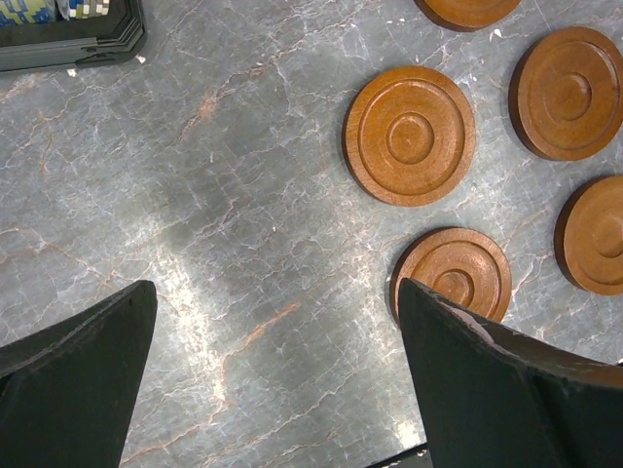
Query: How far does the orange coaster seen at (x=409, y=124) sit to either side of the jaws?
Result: Just about 10.6cm right.
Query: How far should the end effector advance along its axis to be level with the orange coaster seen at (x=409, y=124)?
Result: The orange coaster seen at (x=409, y=124): 19.9cm.
